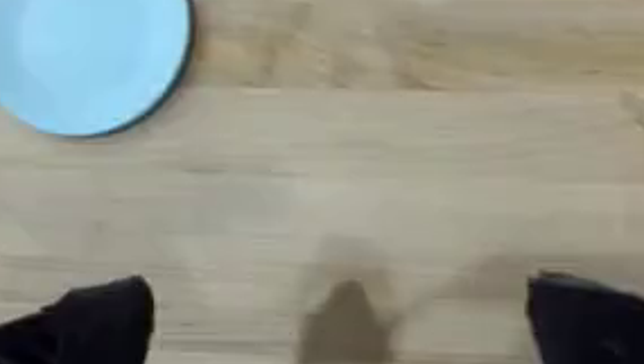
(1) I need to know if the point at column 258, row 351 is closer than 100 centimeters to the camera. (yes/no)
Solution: yes
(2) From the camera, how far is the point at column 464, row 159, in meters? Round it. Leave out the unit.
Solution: 0.41
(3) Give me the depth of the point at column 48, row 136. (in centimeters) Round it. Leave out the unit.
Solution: 44
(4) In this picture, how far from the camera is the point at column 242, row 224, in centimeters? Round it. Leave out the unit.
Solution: 42
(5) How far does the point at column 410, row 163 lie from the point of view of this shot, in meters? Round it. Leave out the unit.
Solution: 0.41
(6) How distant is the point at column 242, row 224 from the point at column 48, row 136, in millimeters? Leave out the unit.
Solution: 115
